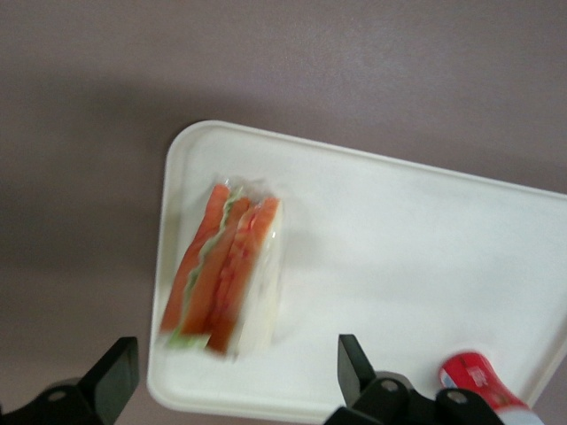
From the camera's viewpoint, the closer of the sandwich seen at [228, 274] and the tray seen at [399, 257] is the sandwich.
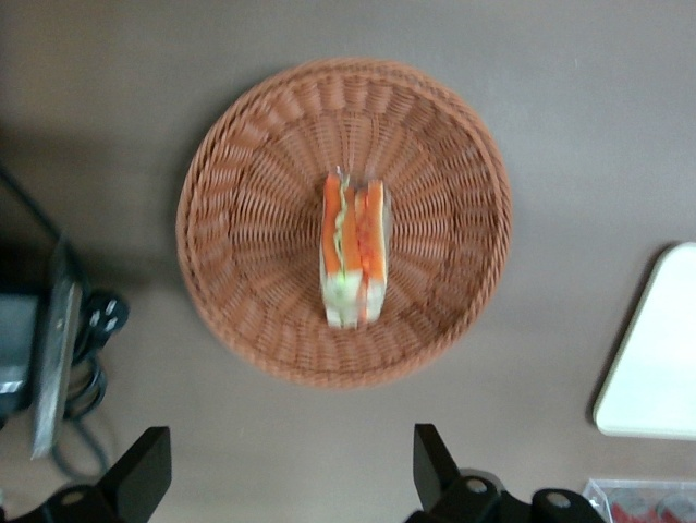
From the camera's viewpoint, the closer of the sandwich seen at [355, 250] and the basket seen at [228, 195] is the sandwich.
